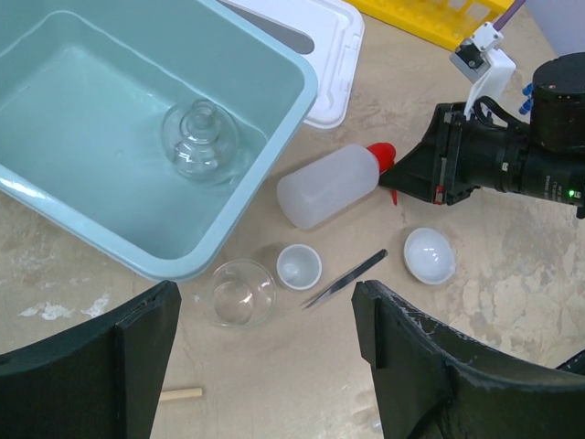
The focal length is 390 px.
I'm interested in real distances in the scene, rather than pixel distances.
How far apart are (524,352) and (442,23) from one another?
1.536 feet

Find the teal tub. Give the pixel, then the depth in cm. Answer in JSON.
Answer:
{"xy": [287, 128], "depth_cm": 29.6}

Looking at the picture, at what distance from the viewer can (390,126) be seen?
51.6 centimetres

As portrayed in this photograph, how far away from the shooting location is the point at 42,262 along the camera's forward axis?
0.352 metres

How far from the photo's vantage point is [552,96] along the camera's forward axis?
0.278m

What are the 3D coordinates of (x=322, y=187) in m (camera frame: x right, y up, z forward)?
(0.030, 0.033, 0.402)

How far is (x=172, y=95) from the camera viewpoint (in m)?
0.419

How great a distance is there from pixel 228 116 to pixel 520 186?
0.910 feet

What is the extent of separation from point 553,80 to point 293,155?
26.0 centimetres

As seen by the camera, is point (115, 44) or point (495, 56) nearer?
point (495, 56)

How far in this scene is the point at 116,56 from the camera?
0.413 metres

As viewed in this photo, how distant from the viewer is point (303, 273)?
38.7 centimetres

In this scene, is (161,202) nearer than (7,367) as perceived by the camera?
No

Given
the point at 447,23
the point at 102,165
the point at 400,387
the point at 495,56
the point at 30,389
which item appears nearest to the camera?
the point at 30,389

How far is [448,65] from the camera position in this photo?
1.921 feet

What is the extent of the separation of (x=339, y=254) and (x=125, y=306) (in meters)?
0.339

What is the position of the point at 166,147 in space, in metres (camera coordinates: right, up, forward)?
(-0.118, 0.067, 0.368)

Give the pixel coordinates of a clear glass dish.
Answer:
[240, 293]

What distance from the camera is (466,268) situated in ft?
1.559
